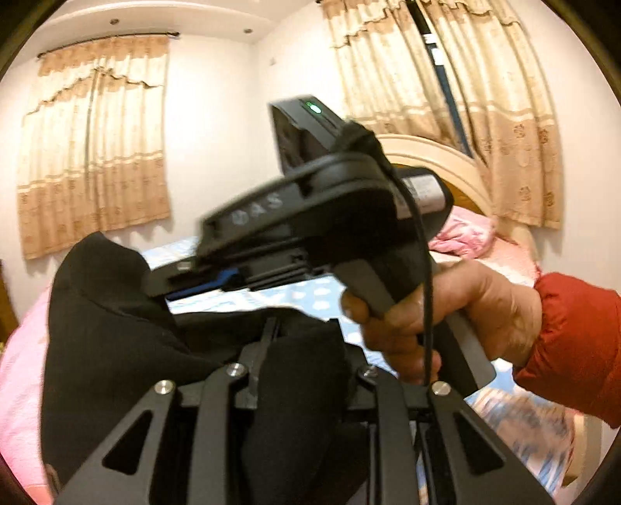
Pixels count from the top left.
Find the depth of the point at (353, 100).
Answer:
4 feet
The point at (131, 129) is less than 2 feet from camera, true? Write 1 for yes and 0 for no.
Answer:
0
How far is the point at (180, 195) from where the picture was taken?
Answer:
6 feet
